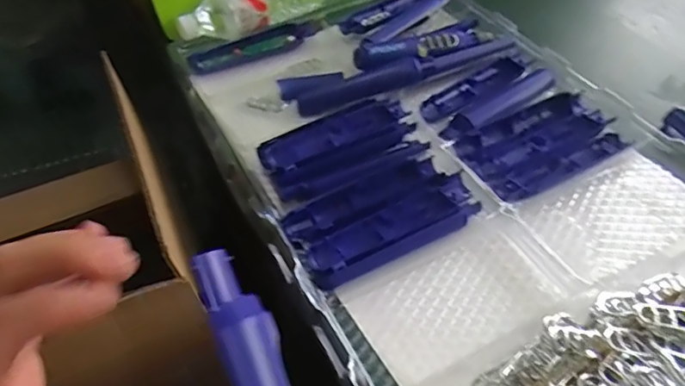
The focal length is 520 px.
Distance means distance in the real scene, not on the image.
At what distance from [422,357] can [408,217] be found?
12.9cm

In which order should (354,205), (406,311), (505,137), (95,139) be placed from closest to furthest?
(406,311) < (354,205) < (505,137) < (95,139)

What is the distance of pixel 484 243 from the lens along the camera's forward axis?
0.496 meters

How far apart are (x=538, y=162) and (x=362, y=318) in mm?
261

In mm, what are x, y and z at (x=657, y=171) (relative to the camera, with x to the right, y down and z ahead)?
(333, -23, 555)

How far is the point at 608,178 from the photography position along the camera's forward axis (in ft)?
1.794

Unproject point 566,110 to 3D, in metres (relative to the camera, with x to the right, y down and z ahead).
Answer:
(0.255, -0.094, 0.597)

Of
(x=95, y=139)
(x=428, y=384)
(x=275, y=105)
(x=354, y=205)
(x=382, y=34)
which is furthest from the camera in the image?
(x=95, y=139)

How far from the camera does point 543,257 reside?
1.581 ft

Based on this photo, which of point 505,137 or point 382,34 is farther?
point 382,34

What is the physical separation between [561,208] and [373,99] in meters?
0.237

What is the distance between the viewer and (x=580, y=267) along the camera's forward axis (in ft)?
1.544

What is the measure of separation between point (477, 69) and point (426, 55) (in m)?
0.071

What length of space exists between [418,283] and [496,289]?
69 millimetres

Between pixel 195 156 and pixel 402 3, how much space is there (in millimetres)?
657

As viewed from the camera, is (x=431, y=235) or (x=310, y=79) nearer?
(x=431, y=235)

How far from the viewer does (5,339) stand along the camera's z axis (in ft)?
0.640

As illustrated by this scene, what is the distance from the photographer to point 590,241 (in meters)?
0.492

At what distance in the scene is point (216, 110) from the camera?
24.41 inches

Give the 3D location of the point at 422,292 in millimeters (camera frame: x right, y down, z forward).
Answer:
(71, 89, 471)

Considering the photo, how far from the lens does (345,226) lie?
490mm

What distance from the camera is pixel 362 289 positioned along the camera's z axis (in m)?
0.479

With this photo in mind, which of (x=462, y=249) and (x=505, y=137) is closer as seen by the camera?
(x=462, y=249)
